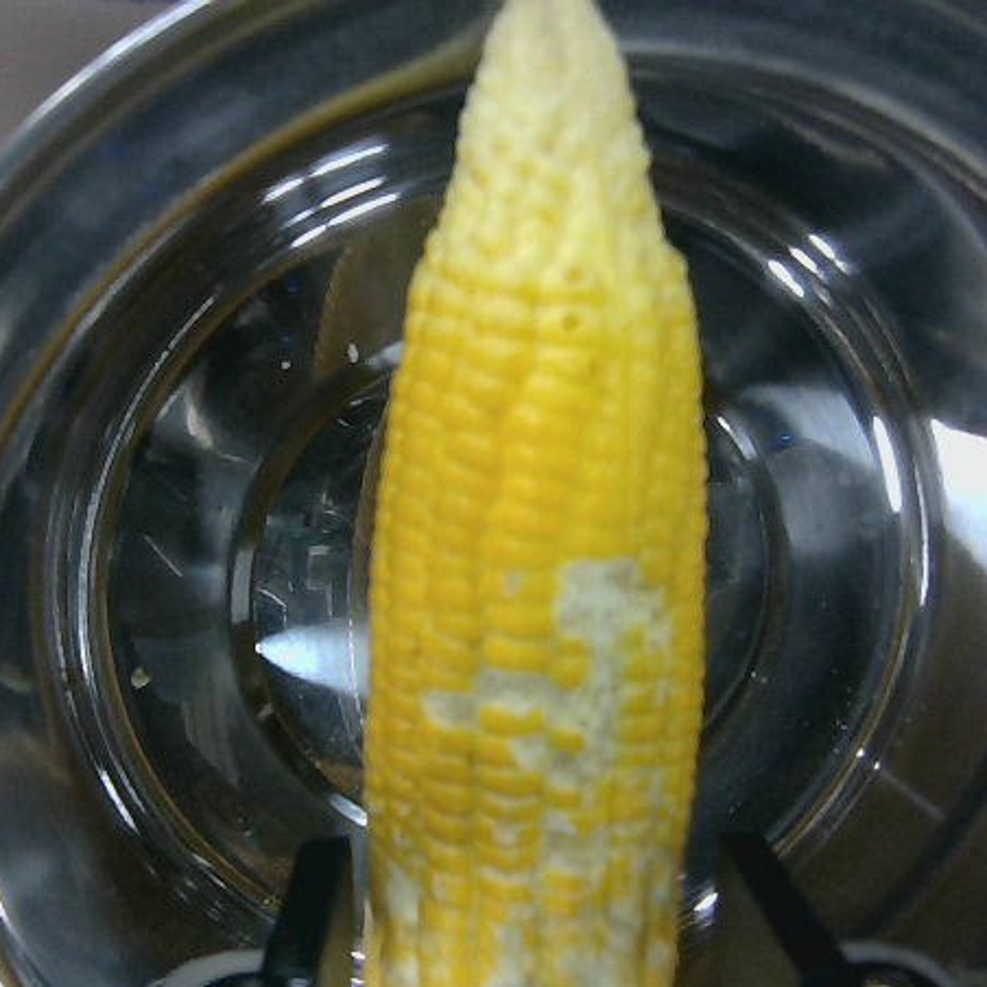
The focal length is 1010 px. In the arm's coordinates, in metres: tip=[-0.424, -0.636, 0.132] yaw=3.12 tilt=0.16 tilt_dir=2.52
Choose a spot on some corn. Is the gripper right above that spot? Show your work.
Corn: pixel (536, 704)
Where the gripper would land: (529, 889)
Gap right in the image ~ -0.004 m
Gap up in the image ~ 0.038 m
Image right, in the arm's axes = (cos(yaw), sin(yaw)) = (cos(3.12), sin(3.12)) = (-1.000, 0.022)
Image up, in the arm's axes = (-sin(yaw), cos(yaw)) = (-0.022, -1.000)
Move = gap right * image right + gap up * image up = -0.004 * (-1.000, 0.022) + 0.038 * (-0.022, -1.000) = (0.003, -0.038) m
New position = tip + move = (-0.424, -0.636) + (0.003, -0.038) = (-0.421, -0.674) m
Length of the move = sqrt(0.003**2 + (-0.038)**2) = 0.038 m
Lined up (within 0.02 m)? 0.038 >= 0.02, so no
